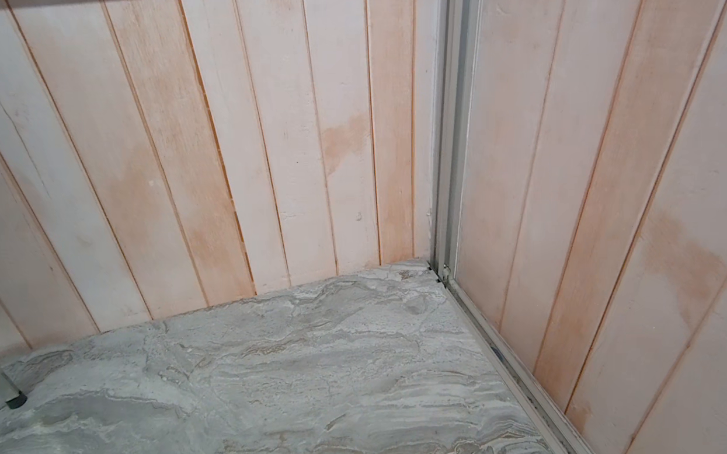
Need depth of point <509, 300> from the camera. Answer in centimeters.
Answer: 43.8 cm
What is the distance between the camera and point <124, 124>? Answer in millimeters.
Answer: 440 mm
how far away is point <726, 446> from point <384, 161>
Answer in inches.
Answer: 16.2 in
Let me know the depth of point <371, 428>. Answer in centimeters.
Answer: 37.0 cm
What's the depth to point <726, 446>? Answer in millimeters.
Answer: 226 mm
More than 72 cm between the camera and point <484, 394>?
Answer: no
